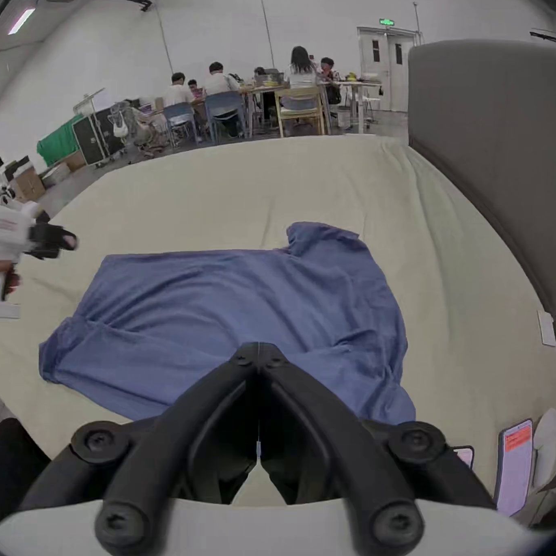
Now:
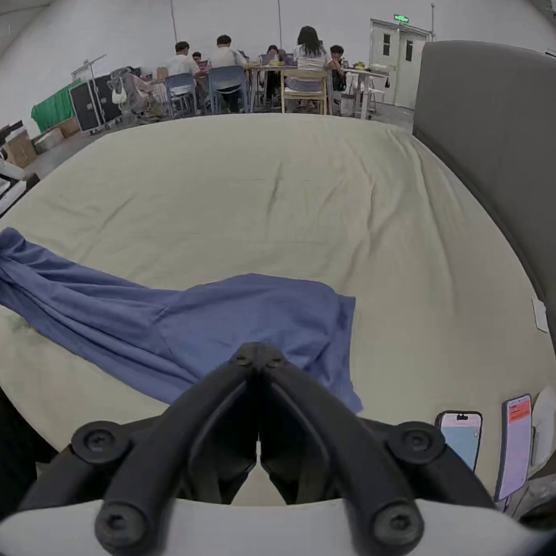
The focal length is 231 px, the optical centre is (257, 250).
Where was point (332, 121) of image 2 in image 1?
[328, 141]
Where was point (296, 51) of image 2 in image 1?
[287, 70]
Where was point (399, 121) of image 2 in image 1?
[396, 130]
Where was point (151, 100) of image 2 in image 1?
[152, 131]
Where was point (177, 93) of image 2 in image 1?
[177, 123]
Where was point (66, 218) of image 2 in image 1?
[75, 263]
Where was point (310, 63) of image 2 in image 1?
[302, 80]
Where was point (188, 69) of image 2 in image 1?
[185, 98]
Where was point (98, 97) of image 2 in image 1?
[101, 130]
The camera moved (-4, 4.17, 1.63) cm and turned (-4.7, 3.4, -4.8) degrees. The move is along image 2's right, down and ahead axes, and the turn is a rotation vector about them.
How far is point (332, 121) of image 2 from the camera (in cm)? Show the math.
In image 1: (328, 141)
Lens distortion: too large to triangulate
Depth: about 98.1 cm
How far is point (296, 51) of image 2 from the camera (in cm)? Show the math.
In image 1: (287, 70)
Lens distortion: too large to triangulate
Depth: about 201.7 cm
